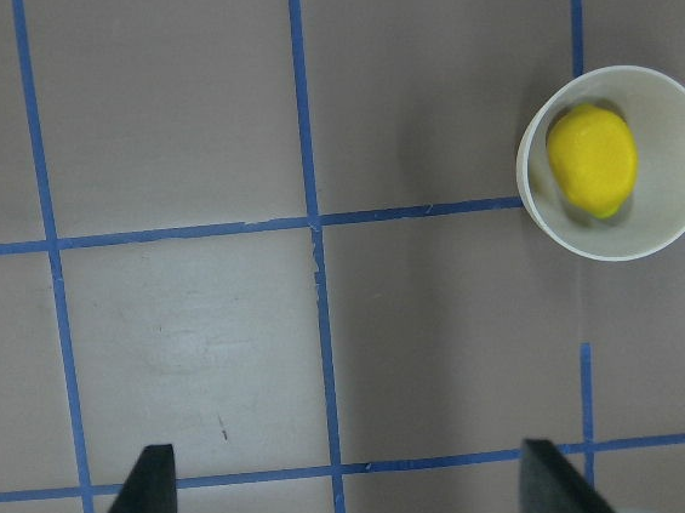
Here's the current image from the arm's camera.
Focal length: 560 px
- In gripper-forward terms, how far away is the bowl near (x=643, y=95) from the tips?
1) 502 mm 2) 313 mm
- 2) 313 mm
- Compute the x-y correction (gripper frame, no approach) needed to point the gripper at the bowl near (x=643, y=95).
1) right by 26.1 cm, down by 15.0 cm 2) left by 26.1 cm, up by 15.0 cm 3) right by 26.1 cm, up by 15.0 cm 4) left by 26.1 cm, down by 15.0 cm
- 3) right by 26.1 cm, up by 15.0 cm
